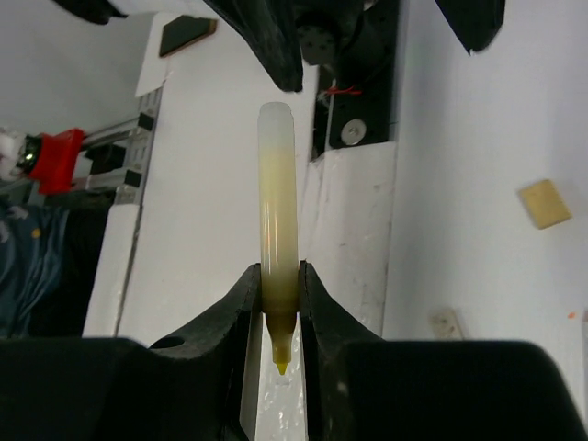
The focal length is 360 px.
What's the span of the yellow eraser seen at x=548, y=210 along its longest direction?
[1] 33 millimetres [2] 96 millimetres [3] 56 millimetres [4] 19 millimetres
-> [1]
